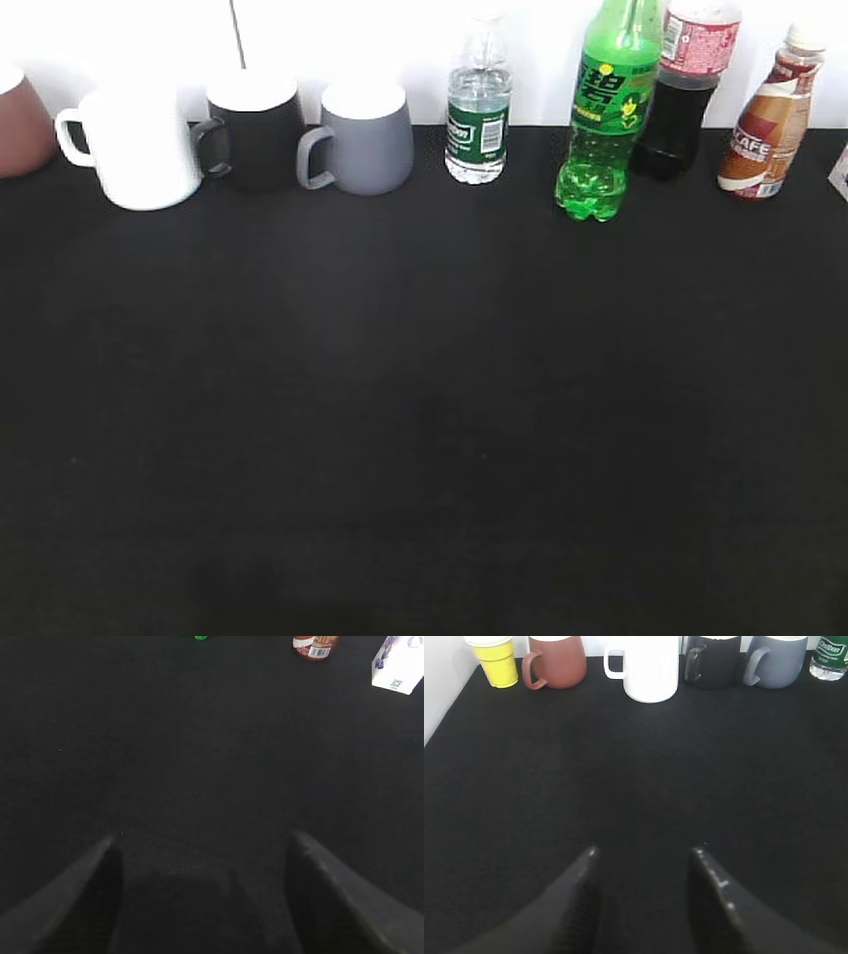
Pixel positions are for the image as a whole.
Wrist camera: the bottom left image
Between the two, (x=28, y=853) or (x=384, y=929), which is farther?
(x=28, y=853)

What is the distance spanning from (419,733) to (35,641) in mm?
425

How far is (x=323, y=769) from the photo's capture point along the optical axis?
1.114ft

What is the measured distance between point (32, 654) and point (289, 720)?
0.923 feet

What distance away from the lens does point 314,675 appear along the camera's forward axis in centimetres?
41.4

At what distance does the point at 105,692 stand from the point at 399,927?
351 millimetres

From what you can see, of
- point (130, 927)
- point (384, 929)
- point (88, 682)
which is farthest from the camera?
point (88, 682)

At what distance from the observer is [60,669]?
0.374 metres

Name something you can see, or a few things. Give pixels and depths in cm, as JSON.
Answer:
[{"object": "carton", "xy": [406, 658], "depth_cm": 38.4}]

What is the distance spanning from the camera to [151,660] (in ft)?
1.304

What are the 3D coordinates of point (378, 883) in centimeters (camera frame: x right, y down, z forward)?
(13.0, 6.9, 28.4)

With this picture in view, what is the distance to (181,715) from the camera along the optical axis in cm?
35.7

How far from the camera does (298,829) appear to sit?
0.301 metres

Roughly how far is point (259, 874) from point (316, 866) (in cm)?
18.4

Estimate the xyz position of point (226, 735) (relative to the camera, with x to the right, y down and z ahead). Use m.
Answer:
(0.014, -0.058, 0.349)

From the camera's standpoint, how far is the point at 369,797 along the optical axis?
32.7 centimetres

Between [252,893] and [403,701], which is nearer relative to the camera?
[252,893]

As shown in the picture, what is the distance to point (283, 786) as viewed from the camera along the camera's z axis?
1.063 ft
